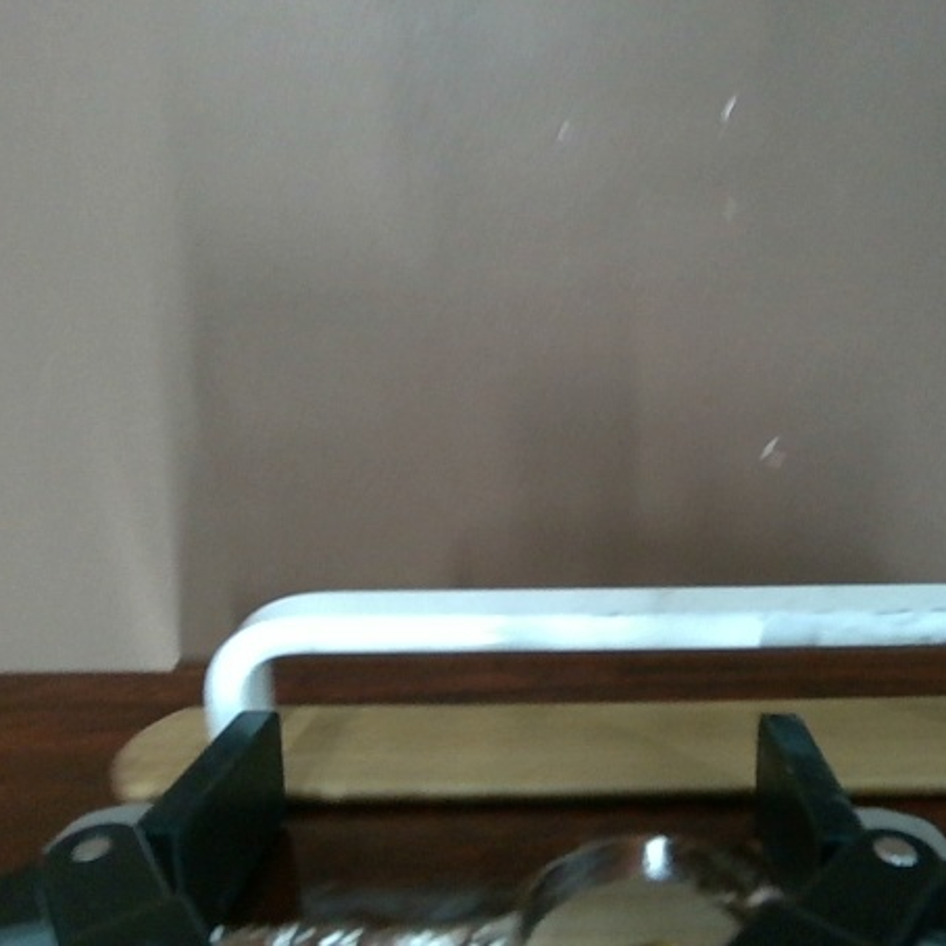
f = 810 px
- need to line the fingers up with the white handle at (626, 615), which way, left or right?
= right
